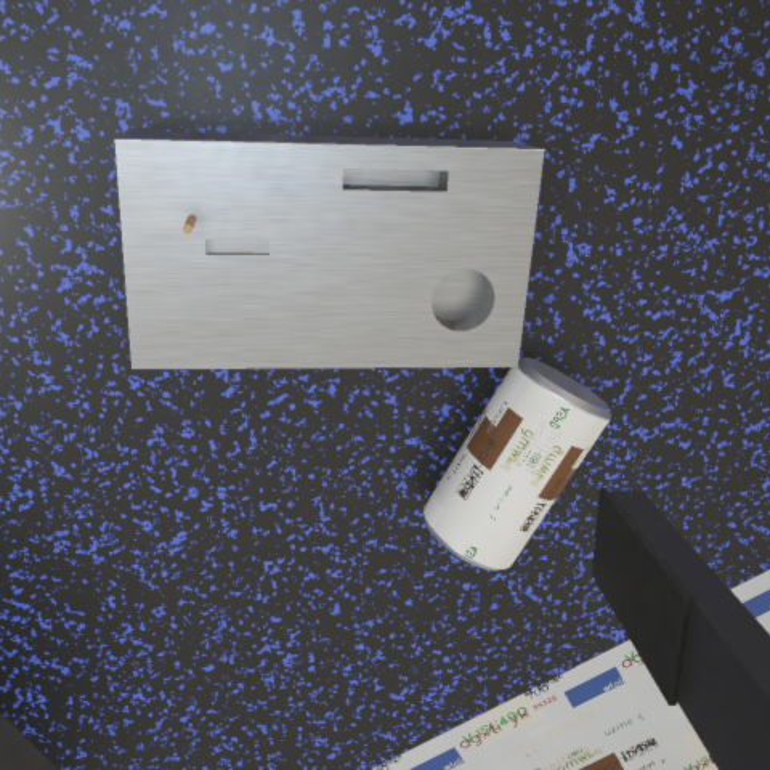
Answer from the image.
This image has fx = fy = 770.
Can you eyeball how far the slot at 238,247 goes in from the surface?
around 0.2 inches
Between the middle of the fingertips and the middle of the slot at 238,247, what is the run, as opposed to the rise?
around 0.8 inches
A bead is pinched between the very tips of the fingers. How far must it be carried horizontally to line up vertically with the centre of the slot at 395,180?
around 2.7 inches
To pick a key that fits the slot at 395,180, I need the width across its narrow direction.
around 0.4 inches
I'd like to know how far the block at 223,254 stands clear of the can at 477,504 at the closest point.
around 0.4 inches
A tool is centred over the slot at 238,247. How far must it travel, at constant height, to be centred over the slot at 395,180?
around 3.4 inches
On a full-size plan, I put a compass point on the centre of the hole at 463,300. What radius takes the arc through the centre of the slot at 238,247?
around 4.9 inches
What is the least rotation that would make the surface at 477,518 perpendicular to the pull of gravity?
around 30 deg
